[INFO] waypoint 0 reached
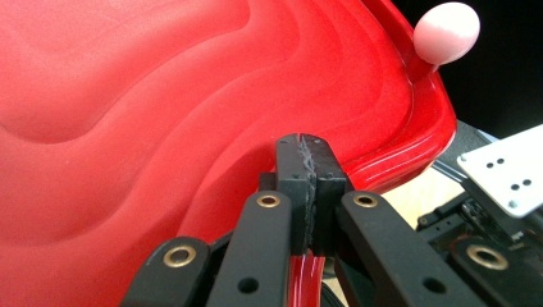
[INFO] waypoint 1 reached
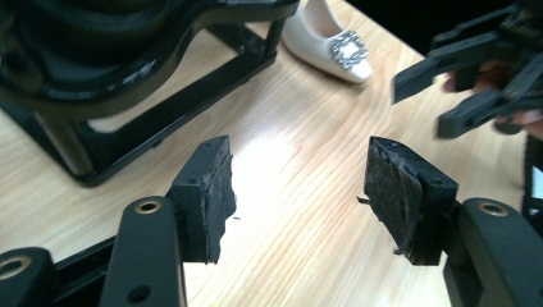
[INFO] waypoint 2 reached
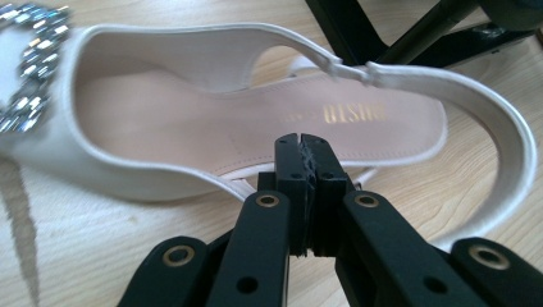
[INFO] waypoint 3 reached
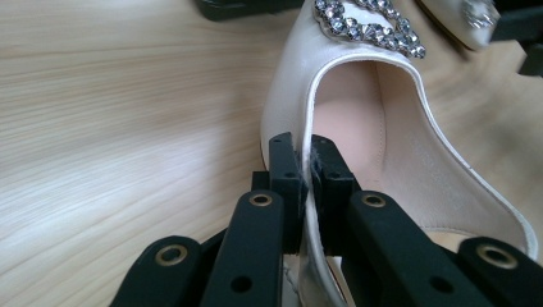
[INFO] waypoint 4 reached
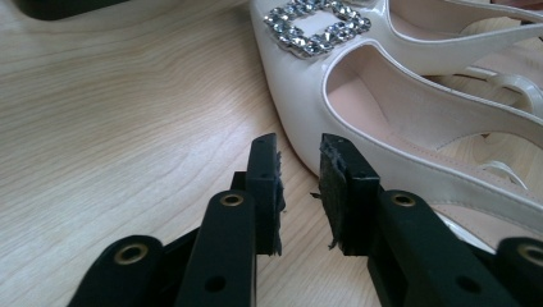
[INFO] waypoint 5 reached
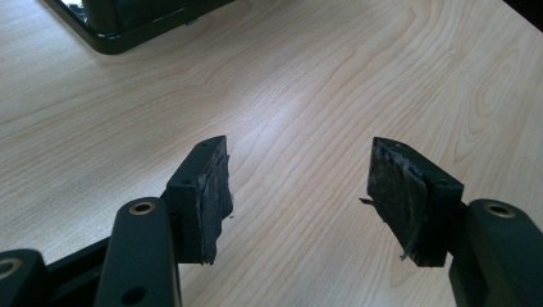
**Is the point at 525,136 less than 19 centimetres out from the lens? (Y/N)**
N

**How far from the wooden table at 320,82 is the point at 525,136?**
23.1 centimetres

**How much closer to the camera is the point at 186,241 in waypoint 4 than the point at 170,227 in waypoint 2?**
7.4 centimetres

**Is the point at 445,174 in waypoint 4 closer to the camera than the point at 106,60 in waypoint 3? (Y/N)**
Y

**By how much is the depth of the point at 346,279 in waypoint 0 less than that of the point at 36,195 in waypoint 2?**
5.7 centimetres

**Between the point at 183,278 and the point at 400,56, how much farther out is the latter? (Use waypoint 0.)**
12.0 centimetres

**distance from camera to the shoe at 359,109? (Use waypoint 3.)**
16.7 centimetres

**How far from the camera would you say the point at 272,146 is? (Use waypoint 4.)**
9.5 centimetres

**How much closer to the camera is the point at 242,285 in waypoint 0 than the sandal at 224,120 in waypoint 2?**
11.8 centimetres

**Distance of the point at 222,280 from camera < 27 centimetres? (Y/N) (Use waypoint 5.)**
Y

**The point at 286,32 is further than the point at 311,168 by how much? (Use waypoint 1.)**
7.5 centimetres

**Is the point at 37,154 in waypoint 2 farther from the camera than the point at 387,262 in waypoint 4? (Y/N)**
Y

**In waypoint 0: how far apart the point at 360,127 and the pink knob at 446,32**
6.6 centimetres

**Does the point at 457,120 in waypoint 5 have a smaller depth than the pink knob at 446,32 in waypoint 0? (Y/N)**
N

